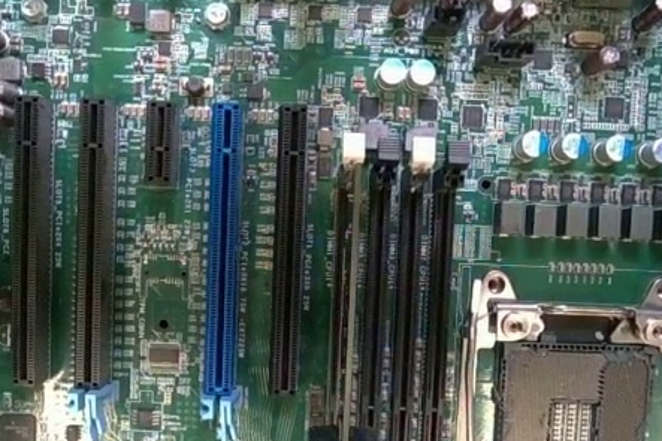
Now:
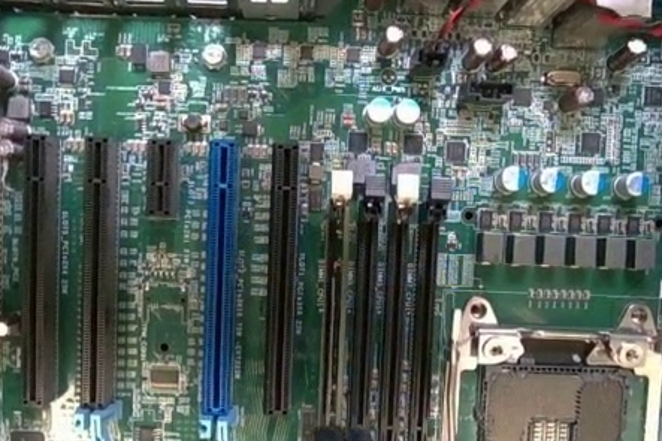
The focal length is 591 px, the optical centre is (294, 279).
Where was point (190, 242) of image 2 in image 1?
[191, 213]
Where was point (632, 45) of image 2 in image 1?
[660, 2]
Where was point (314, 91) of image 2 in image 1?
[323, 53]
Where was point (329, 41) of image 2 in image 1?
[339, 0]
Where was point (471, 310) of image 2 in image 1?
[488, 284]
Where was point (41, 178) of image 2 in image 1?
[32, 143]
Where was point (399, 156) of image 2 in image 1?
[413, 121]
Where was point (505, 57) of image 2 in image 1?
[526, 15]
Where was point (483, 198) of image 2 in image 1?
[501, 166]
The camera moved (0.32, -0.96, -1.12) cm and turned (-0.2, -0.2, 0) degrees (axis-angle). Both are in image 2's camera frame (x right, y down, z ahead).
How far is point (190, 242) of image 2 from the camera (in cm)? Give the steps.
Same point in image 1: (191, 213)
Lens distortion: small
Corrected for the turn = (191, 213) rotated by (0.2, 0.2, 0) degrees = (193, 211)
Shift in y = 211 - 242 = -31 px
Pixels from centre = 211 - 279 = -68 px
Depth = (focal length * move down - pixels from centre * move ahead) / shift = (591 * (-0.96) - (-68) * (-1.12)) / (-31) = (-567.36 - 76.16) / (-31) = -643.52 / (-31) = 20.8 cm
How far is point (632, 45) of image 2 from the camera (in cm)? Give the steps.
Same point in image 1: (660, 2)
Lens distortion: small
Corrected for the turn = (660, 2) rotated by (0.2, 0.2, 0) degrees = (663, -1)
Shift in y = -1 - 45 = -46 px
Pixels from centre = -1 - 279 = -280 px
Depth = (focal length * move down - pixels from centre * move ahead) / shift = (591 * (-0.96) - (-280) * (-1.12)) / (-46) = (-567.36 - 313.6) / (-46) = -880.96 / (-46) = 19.2 cm
